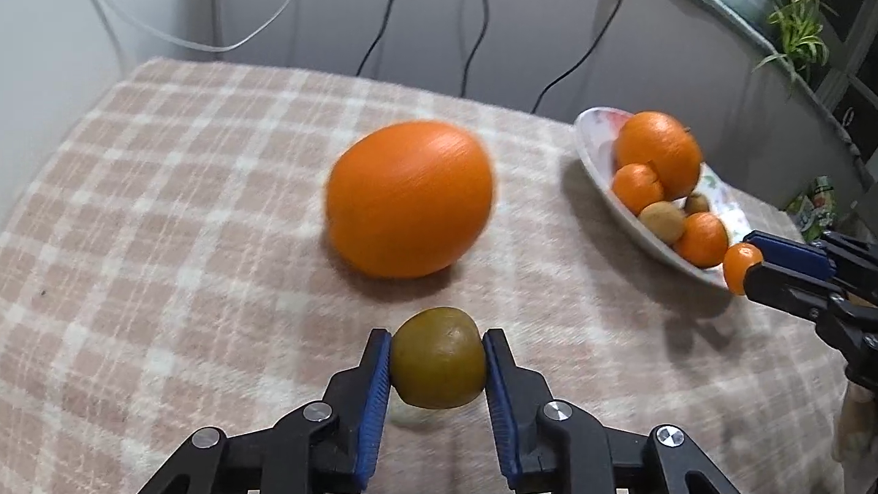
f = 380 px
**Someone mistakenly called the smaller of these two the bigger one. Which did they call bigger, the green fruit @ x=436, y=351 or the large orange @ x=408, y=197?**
the green fruit

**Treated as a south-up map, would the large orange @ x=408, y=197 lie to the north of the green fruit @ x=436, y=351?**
no

